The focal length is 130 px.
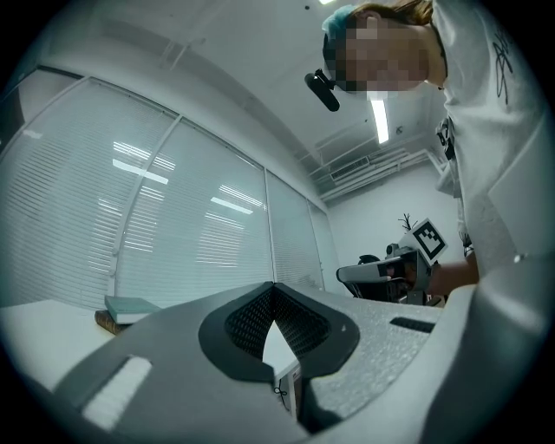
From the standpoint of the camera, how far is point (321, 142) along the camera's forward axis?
8.079 ft

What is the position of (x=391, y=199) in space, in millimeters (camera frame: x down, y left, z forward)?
(-395, -2668, 2431)

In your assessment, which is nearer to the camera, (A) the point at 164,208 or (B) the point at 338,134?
(A) the point at 164,208

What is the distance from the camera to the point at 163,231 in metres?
0.595

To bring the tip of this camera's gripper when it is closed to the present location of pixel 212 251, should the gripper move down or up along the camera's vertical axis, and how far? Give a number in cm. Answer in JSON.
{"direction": "down", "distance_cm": 17.4}

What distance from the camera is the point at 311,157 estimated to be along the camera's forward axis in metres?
2.811

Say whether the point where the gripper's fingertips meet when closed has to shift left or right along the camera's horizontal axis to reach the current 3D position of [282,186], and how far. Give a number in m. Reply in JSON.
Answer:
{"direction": "right", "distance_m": 0.088}

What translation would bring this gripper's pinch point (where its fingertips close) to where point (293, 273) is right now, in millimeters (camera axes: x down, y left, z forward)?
(553, -184, 1219)

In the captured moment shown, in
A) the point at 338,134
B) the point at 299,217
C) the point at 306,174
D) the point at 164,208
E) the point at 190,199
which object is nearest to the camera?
the point at 164,208

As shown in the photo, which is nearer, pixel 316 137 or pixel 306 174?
pixel 316 137

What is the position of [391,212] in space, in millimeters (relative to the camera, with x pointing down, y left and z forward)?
(-92, -2590, 2372)

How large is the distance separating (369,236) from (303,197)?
179.8 centimetres

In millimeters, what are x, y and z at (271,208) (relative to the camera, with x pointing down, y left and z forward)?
(-95, 42, 1455)

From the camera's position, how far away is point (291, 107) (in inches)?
70.67

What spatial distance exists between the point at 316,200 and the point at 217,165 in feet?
7.755

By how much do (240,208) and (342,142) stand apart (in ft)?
8.811

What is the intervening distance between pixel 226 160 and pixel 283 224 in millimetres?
911

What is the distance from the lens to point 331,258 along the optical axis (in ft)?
7.972

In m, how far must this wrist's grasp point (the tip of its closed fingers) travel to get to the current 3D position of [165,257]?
0.763

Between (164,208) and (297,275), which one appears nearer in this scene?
(164,208)

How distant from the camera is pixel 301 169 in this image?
9.376 feet

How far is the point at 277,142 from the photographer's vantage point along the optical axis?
7.582 feet

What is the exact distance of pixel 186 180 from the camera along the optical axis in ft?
2.616

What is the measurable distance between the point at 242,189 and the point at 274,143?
148.9cm

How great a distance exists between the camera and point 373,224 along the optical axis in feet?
8.493

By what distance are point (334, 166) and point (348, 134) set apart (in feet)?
2.979

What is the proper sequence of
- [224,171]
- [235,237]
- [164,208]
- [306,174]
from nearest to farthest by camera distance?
[164,208], [235,237], [224,171], [306,174]
